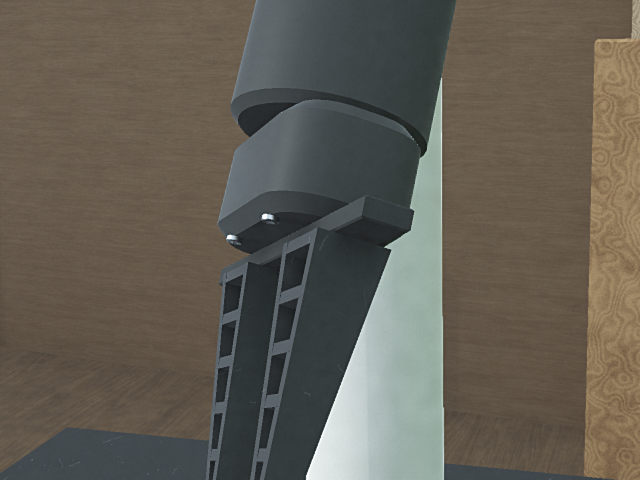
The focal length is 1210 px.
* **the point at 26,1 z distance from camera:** 180.1 inches.
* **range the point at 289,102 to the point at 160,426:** 147.7 inches.
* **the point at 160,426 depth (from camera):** 157.1 inches.
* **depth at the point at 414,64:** 13.4 inches.
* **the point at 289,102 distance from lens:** 13.1 inches.
